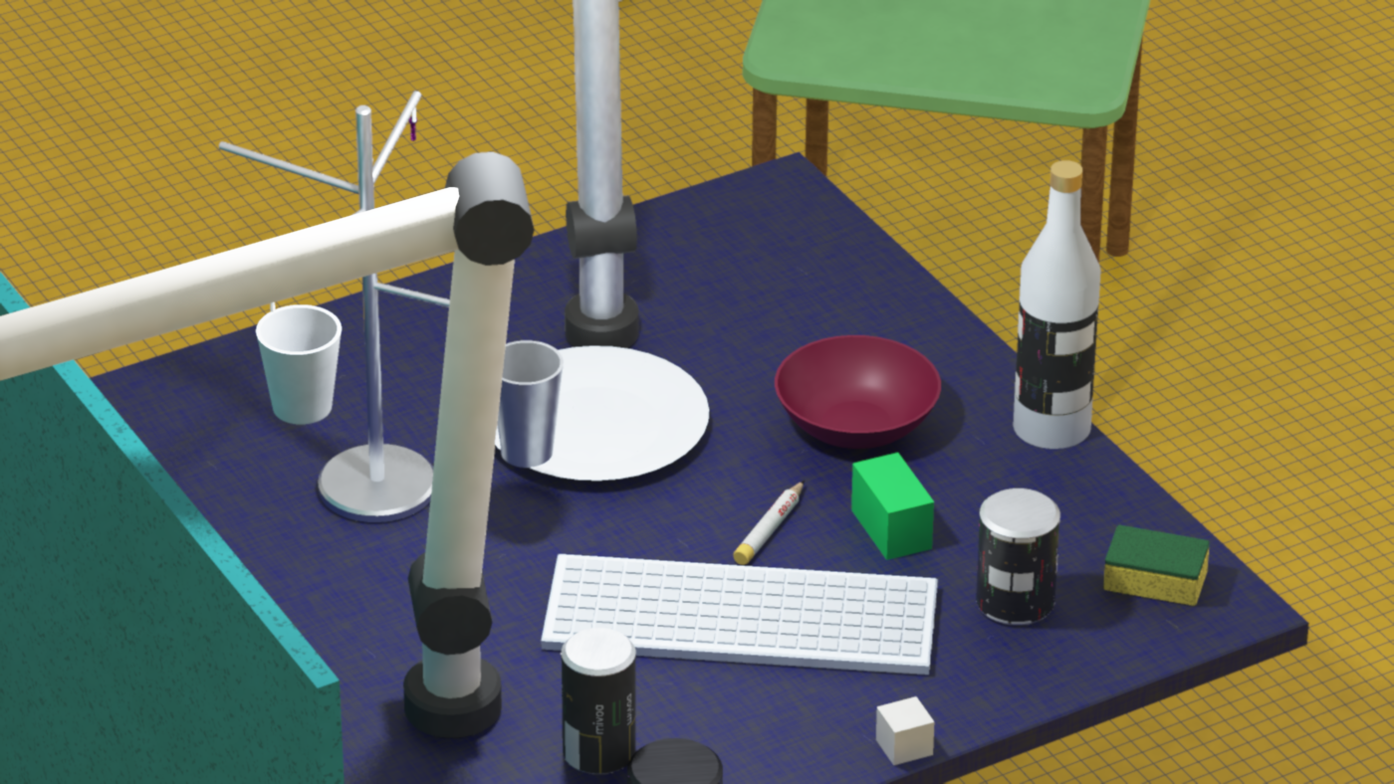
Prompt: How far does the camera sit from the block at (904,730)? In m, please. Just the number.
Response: 4.63

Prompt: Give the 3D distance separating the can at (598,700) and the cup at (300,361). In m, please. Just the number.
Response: 0.40

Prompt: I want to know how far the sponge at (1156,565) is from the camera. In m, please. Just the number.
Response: 4.83

